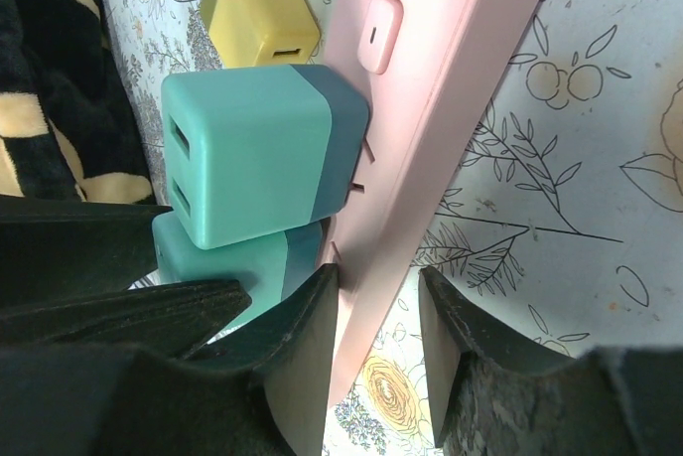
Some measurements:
1. How far across, left or right, is the yellow plug from the jaws? Measure in m.
0.043 meters left.
2. Could you tell me how far to the left or right the pink power strip is from the fingers? Measure in m.
Approximately 0.010 meters right.
